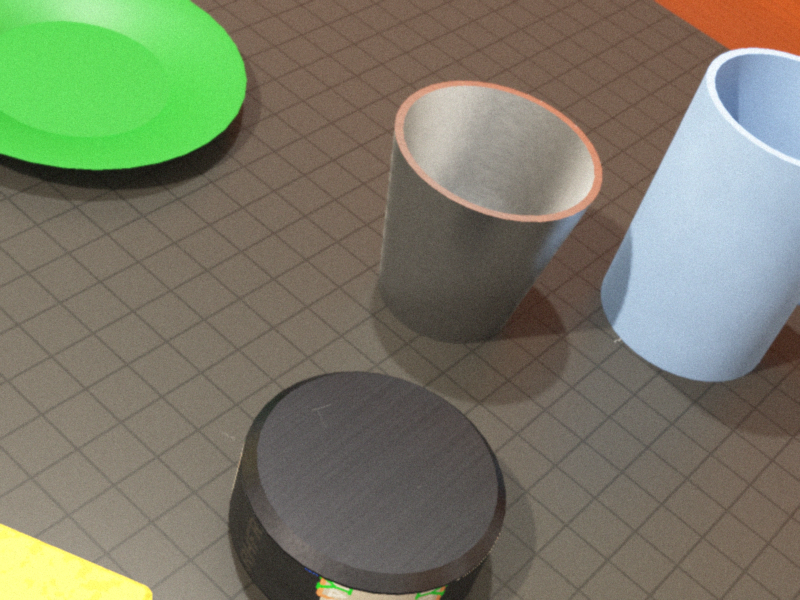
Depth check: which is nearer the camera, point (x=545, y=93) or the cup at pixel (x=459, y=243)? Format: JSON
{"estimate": "cup at pixel (x=459, y=243)"}

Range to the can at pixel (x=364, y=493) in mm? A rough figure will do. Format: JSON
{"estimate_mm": 393}

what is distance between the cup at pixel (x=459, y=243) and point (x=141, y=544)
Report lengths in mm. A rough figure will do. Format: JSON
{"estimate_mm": 148}

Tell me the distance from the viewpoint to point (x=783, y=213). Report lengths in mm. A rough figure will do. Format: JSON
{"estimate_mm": 454}

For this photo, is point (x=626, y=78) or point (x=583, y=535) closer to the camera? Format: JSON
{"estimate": "point (x=583, y=535)"}

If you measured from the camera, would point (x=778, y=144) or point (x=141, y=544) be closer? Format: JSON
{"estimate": "point (x=141, y=544)"}

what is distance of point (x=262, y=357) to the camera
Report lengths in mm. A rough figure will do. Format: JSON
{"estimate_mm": 468}

